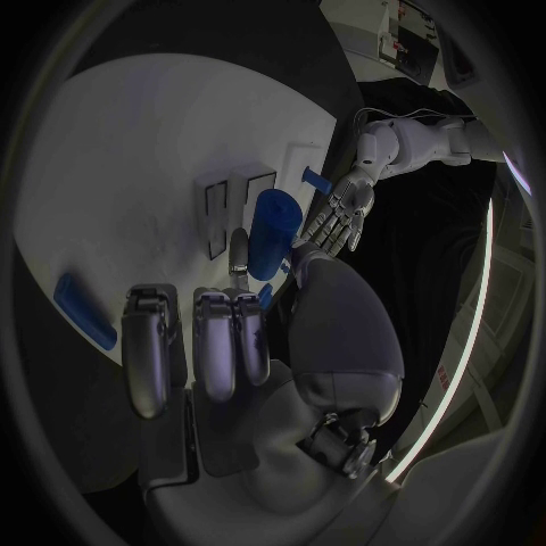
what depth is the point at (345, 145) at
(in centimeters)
About 35.9 cm.
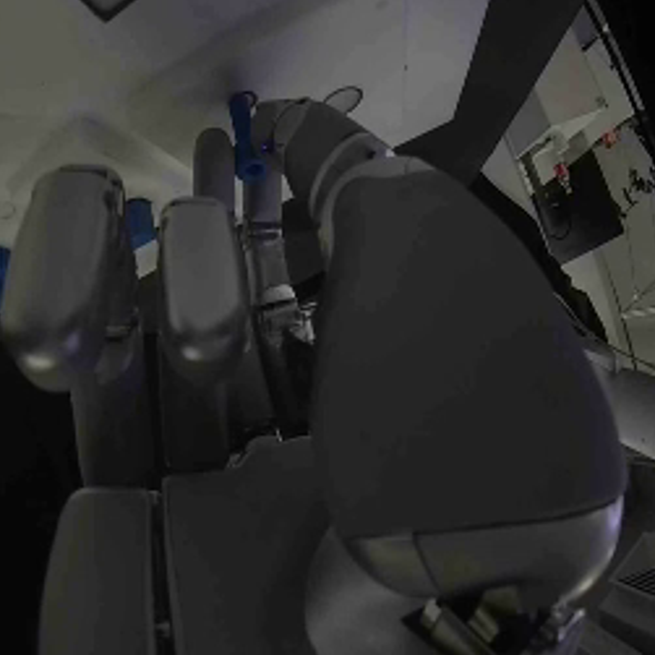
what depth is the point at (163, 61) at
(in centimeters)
About 9.5 cm.
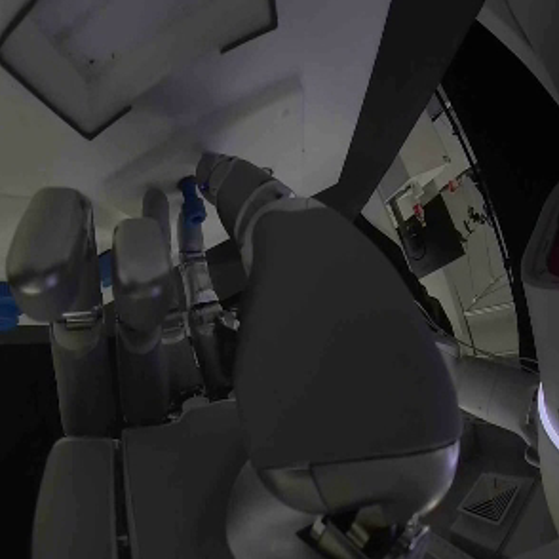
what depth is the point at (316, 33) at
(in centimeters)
About 8.5 cm.
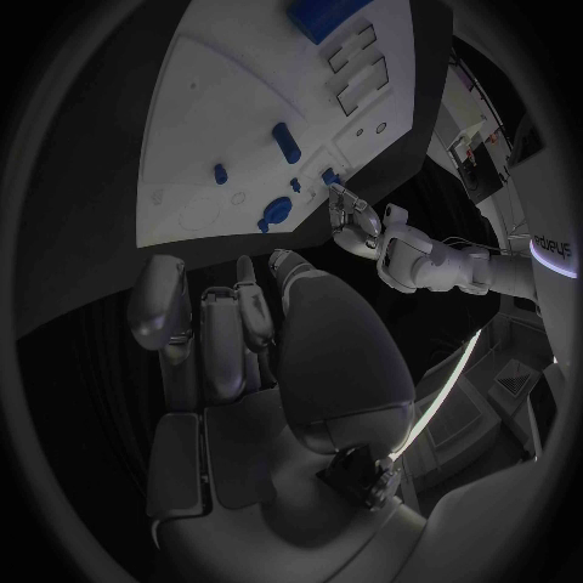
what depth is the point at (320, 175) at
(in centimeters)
About 27.3 cm.
